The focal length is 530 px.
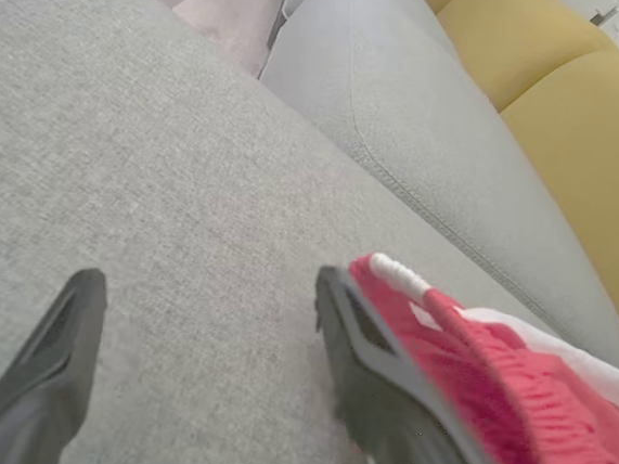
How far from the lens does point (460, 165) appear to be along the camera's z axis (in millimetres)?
657

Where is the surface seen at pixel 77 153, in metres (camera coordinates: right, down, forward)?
(-0.069, -0.024, 0.151)

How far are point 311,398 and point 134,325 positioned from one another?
0.194 ft

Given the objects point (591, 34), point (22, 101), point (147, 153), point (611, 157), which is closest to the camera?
point (22, 101)

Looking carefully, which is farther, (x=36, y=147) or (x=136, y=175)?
(x=136, y=175)

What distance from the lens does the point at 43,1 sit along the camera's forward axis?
0.196 meters

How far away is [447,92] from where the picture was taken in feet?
2.993

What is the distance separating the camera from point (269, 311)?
169 millimetres

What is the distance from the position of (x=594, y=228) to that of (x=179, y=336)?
3.529ft

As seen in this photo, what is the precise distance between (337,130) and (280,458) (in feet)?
1.616

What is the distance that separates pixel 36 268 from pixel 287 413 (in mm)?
78

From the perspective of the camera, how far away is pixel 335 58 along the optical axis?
79.7 cm

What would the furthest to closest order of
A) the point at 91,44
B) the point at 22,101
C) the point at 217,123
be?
the point at 217,123
the point at 91,44
the point at 22,101

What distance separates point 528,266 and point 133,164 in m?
0.556

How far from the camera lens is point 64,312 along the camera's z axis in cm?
8.5

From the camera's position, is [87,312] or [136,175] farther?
[136,175]

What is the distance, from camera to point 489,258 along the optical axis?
23.49 inches

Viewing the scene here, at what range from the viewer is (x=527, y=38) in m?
1.760

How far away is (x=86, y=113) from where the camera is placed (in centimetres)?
16.7

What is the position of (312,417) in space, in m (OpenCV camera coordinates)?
(0.001, 0.053, 0.153)

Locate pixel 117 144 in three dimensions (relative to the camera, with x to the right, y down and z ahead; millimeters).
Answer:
(-63, -29, 168)

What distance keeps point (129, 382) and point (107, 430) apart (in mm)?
13

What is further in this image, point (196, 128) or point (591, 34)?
point (591, 34)
